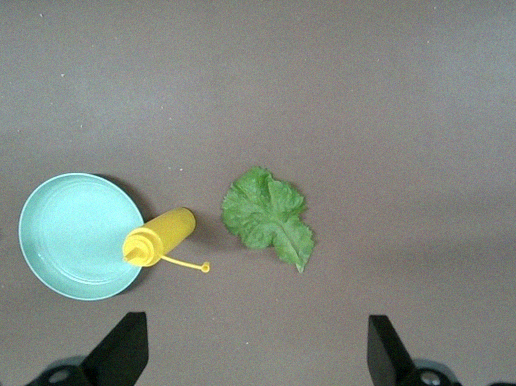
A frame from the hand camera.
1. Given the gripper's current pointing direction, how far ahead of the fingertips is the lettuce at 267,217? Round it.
39 cm
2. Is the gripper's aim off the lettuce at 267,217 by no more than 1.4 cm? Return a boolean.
False
